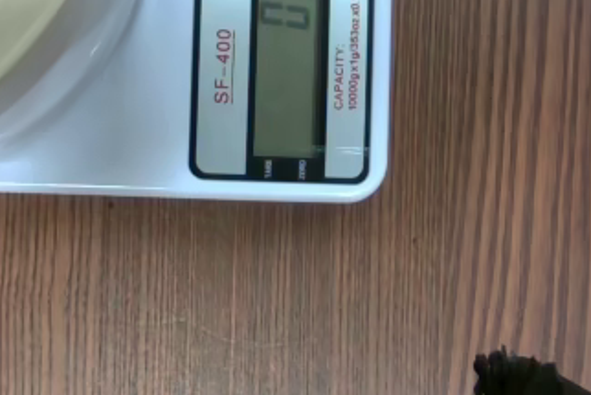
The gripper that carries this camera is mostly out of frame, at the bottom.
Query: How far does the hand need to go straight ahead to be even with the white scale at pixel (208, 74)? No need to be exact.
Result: That'd be 10 cm.
